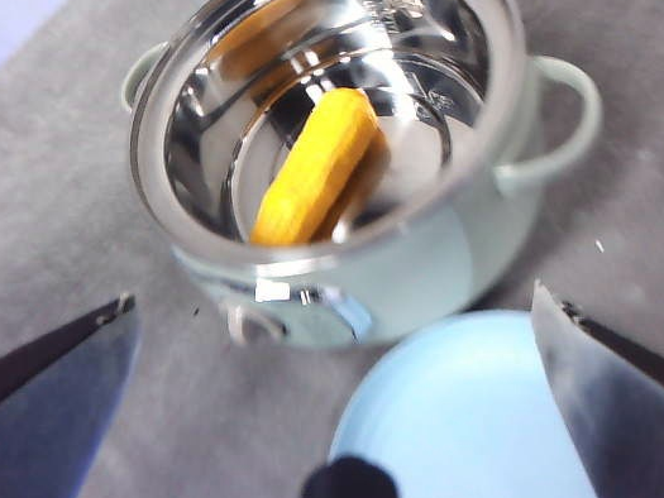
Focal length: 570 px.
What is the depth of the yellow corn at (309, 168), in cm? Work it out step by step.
Physical span ≈ 4.3 cm
Edges: (288, 155), (343, 191)
Span in pixels = √((343 - 288)² + (191 - 155)²) = 66 px
Distance from the camera = focal length × physical span / span in pixels = 570 × 4.3 / 66 = 37.1 cm
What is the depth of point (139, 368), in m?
0.43
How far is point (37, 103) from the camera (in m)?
0.65
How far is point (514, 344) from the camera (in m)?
0.34
